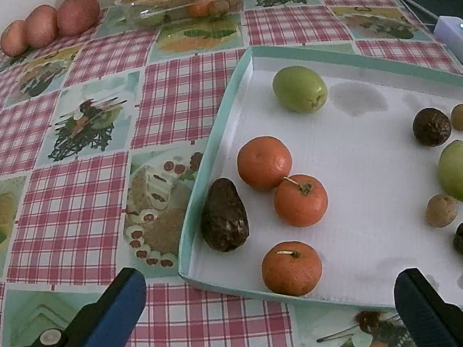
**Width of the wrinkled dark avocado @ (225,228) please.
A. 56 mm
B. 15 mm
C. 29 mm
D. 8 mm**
C.

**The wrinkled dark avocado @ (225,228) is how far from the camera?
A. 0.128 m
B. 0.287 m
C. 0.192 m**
C.

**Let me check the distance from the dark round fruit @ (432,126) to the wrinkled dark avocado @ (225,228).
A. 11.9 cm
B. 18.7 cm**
B.

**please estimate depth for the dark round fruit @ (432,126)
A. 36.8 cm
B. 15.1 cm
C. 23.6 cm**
C.

